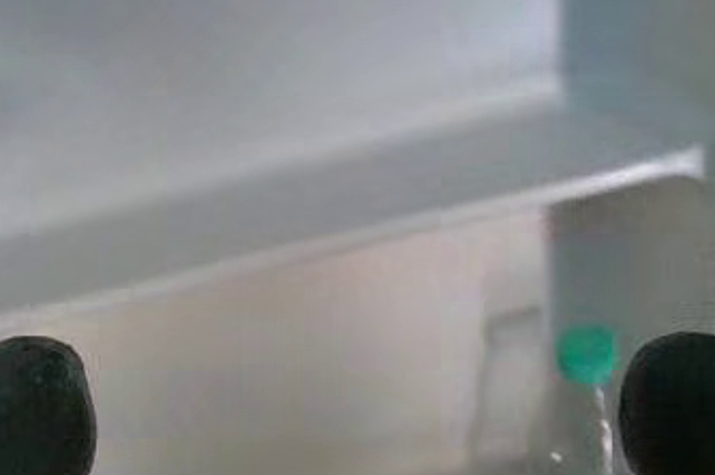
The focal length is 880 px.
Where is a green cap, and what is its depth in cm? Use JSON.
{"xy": [587, 347], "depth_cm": 42.9}
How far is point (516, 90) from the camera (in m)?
0.380
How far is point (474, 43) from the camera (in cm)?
36.9
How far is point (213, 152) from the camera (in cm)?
37.5
